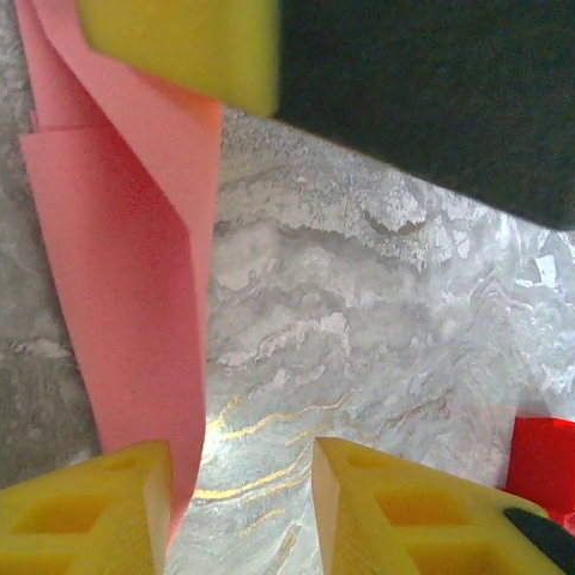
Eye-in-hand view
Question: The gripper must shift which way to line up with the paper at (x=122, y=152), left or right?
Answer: Left

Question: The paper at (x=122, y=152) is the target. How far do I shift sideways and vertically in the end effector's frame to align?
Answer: Left by 23 millimeters and up by 56 millimeters

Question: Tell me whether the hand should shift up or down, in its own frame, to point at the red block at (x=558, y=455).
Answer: Down

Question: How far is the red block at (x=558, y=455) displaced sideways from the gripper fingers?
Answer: Right by 164 millimeters

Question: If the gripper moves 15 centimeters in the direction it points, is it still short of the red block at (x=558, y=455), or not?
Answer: No

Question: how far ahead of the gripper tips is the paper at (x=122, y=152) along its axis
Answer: 26 millimeters

